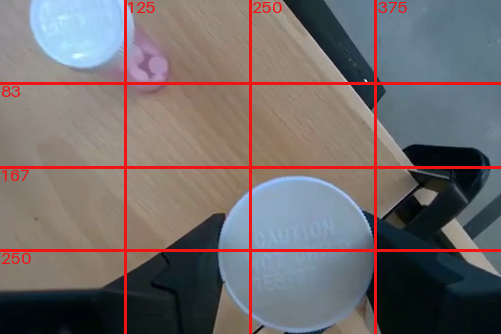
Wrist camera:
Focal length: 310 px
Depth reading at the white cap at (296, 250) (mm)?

89 millimeters

